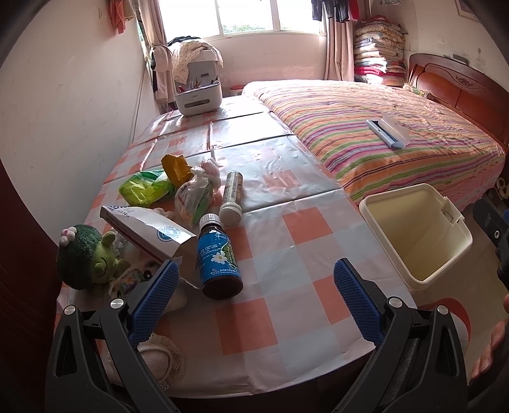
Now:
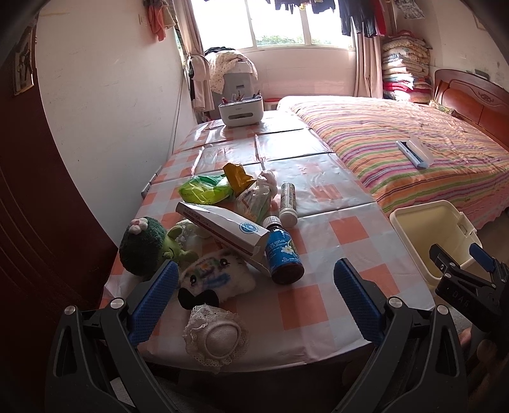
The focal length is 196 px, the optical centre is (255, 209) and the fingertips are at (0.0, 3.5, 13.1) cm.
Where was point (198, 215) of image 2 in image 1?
[117, 221]
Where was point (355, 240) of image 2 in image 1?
[314, 237]
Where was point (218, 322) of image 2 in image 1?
[142, 348]
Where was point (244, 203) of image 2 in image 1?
[180, 200]
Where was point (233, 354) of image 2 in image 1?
[168, 379]
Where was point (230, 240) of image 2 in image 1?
[148, 249]
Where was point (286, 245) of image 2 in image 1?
[218, 252]
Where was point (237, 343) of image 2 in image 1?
[171, 368]
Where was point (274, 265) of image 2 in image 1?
[203, 278]
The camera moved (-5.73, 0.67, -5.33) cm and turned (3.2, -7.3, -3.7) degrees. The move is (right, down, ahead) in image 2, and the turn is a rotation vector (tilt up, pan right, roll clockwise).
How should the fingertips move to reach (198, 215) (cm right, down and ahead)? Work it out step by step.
In image 1: (117, 221)
Lens distortion: too large to triangulate
Depth: about 25.4 cm
Right of the camera: about -7.6 cm
Down from the camera: about 0.9 cm
Offset = (right, down, depth) - fingertips = (-7.6, 0.9, 25.4) - (0.0, 3.5, 13.1) = (-7.6, -2.6, 12.3) cm
Between the fingers? no
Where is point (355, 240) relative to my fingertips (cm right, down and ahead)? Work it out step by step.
In image 1: (314, 237)
Lens distortion: too large to triangulate
Depth: about 29.2 cm
Right of the camera: about 16.5 cm
Down from the camera: about 5.1 cm
Offset = (right, down, depth) - fingertips = (16.5, 5.1, 29.2) - (0.0, 3.5, 13.1) = (16.5, 1.6, 16.1) cm
Between the fingers? no
